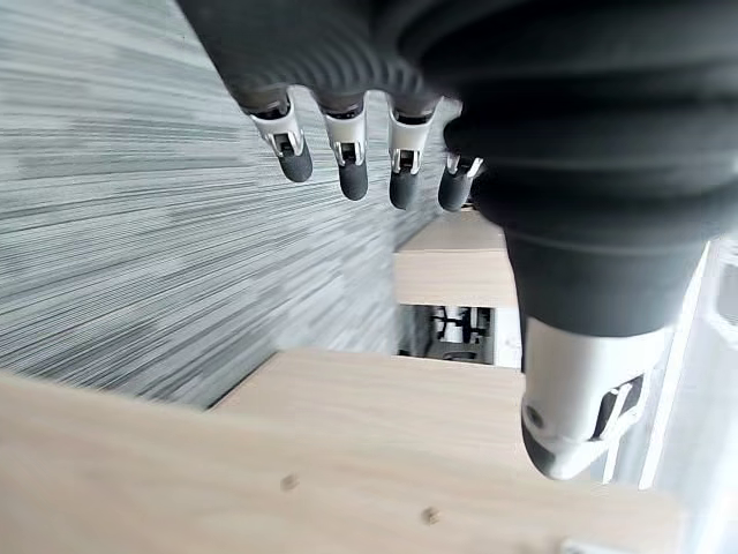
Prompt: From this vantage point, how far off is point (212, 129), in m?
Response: 0.954 m

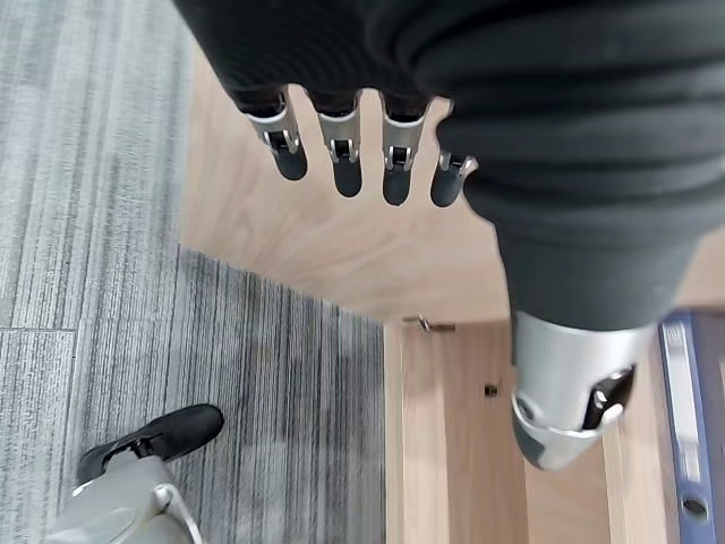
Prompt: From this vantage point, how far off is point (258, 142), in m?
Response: 0.266 m

